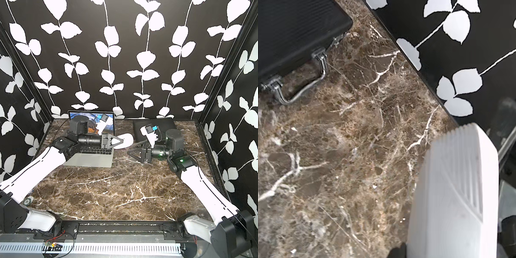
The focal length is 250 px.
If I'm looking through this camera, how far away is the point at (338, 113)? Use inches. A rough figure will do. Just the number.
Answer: 19
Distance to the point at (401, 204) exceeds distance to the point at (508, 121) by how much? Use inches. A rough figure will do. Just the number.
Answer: 13
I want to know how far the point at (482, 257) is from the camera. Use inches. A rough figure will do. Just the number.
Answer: 3
